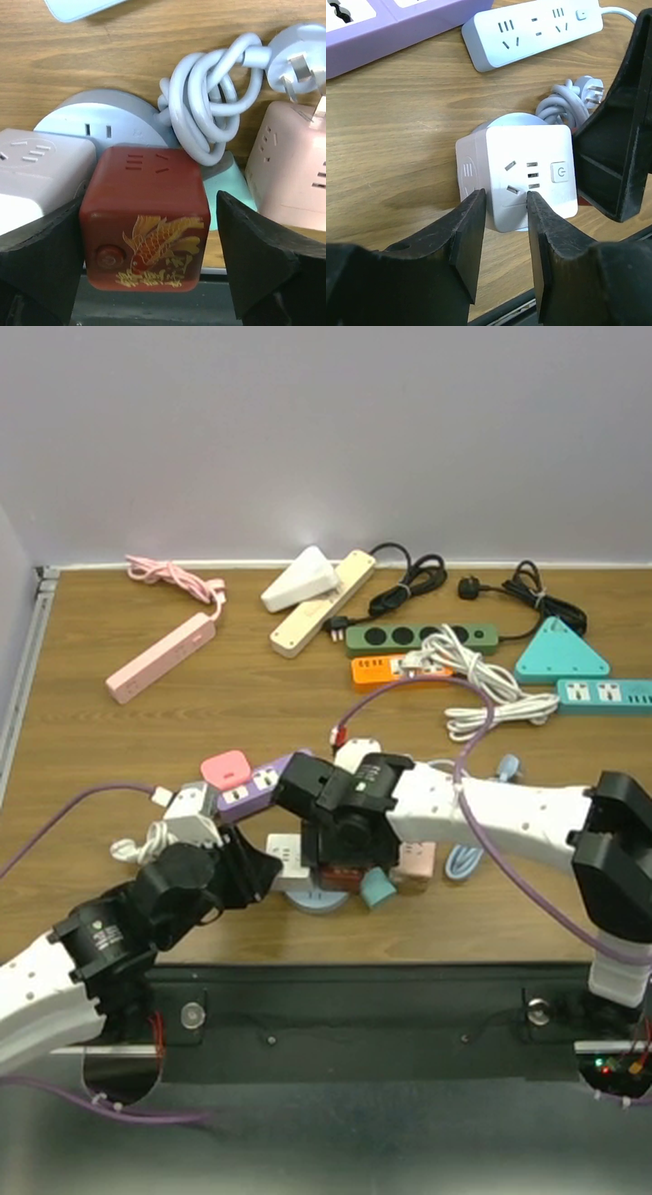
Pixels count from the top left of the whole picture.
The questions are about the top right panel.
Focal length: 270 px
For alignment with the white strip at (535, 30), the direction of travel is right.
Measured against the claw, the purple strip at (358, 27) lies left.
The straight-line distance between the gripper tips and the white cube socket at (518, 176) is 0.5 inches.
